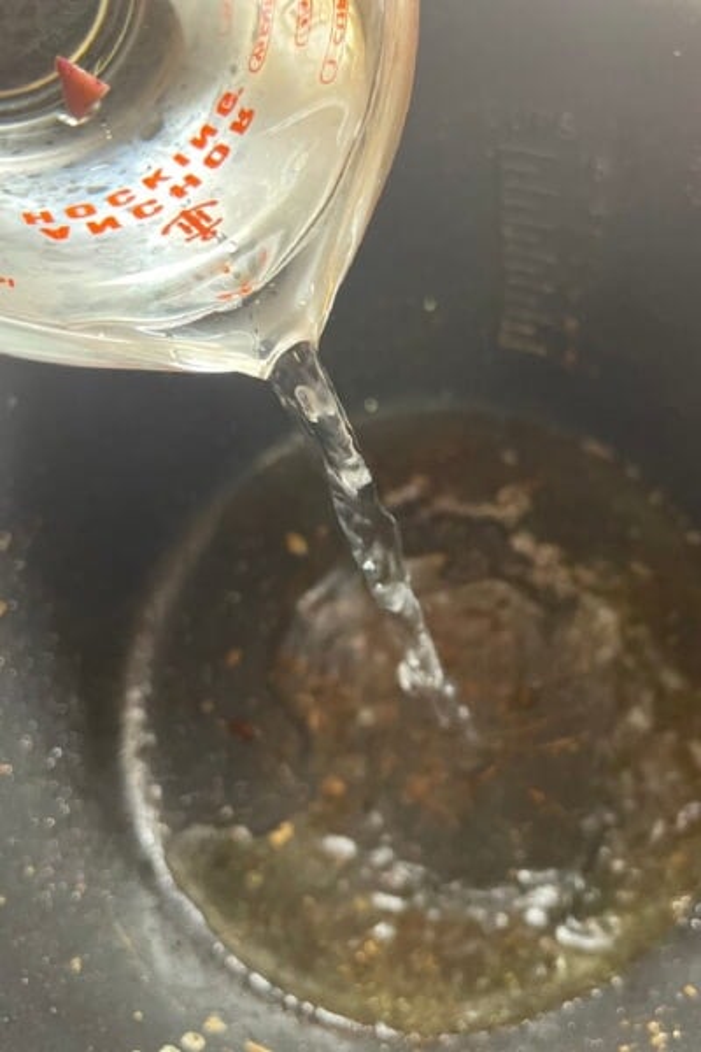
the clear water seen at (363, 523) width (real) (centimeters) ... 1.1
